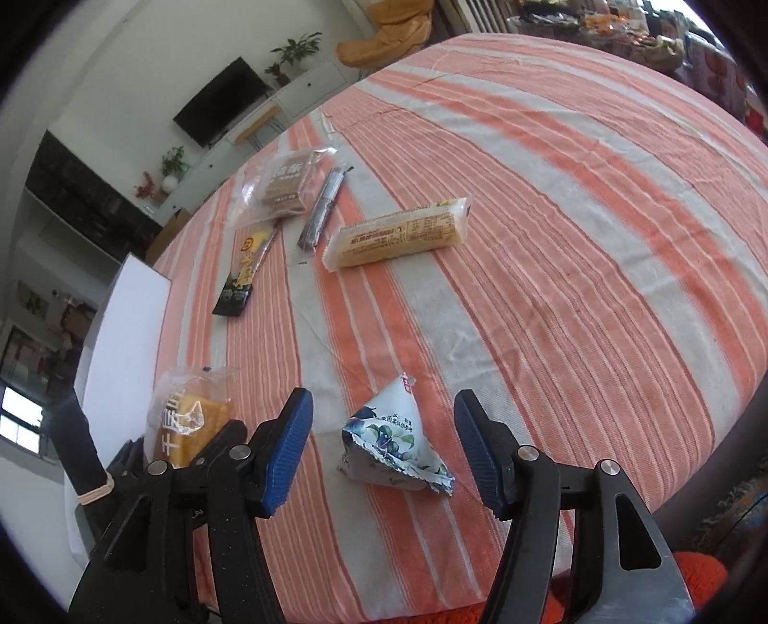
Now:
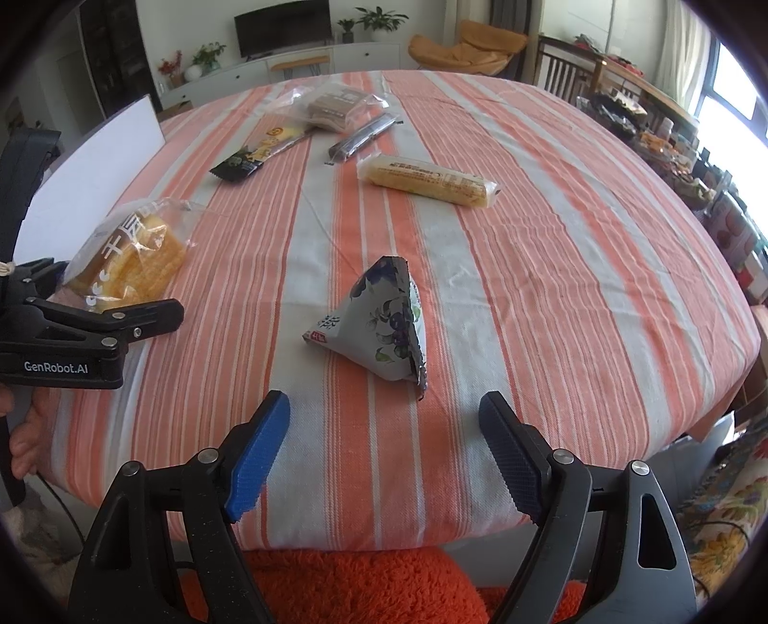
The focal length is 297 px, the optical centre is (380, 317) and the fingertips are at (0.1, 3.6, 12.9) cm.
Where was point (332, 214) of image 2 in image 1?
[325, 322]
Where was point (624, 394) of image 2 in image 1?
[676, 398]
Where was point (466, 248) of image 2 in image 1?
[458, 304]
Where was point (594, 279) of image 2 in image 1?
[611, 262]
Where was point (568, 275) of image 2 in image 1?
[578, 277]
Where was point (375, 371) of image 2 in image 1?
[399, 488]
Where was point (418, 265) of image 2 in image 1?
[416, 350]
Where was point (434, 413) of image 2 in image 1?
[466, 502]
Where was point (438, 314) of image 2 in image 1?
[447, 401]
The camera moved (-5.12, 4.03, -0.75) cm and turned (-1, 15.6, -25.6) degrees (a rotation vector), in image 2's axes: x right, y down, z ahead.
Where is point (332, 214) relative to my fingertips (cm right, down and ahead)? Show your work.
Match in image 1: (325, 322)
Lens distortion: small
Corrected for the turn = (325, 322) rotated by (1, -15.6, 25.6) degrees = (242, 272)
Shift in x = 242 - 332 = -90 px
Pixels from centre = 242 - 380 = -138 px
Depth = (focal length * move right - pixels from centre * move ahead) / shift = (297 * (-5.12) - (-138) * (-0.75)) / (-90) = (-1520.64 - 103.5) / (-90) = -1624.14 / (-90) = 18.0 cm
Right of the camera ~ -3.0 cm
Down from the camera ~ -6.6 cm
From the fingertips = (right, down, depth) - fingertips = (-3.0, -6.6, 18.0) - (0.1, 3.6, 12.9) = (-3.1, -10.2, 5.1) cm
Between the fingers? no
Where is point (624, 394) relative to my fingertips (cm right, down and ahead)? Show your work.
Match in image 1: (676, 398)
Lens distortion: large, but it mostly cancels out here
Corrected for the turn = (676, 398) rotated by (1, -15.6, 25.6) degrees = (500, 462)
Shift in x = 500 - 624 = -124 px
Pixels from centre = 500 - 380 = 120 px
Depth = (focal length * move right - pixels from centre * move ahead) / shift = (297 * (-5.12) - 120 * (-0.75)) / (-124) = (-1520.64 - (-90)) / (-124) = -1430.64 / (-124) = 11.5 cm
Right of the camera ~ 13.1 cm
Down from the camera ~ 4.1 cm
From the fingertips = (right, down, depth) - fingertips = (13.1, 4.1, 11.5) - (0.1, 3.6, 12.9) = (13.0, 0.5, -1.4) cm
Between the fingers? no
